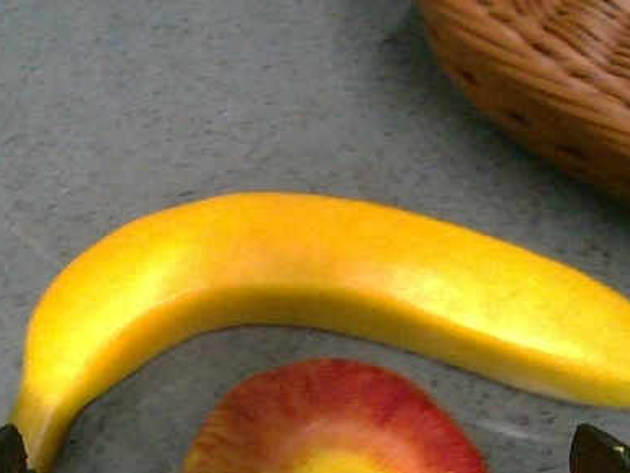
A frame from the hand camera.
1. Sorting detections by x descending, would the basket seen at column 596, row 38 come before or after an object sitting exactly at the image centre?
Before.
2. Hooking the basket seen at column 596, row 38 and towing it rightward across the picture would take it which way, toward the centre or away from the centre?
Away from the centre.
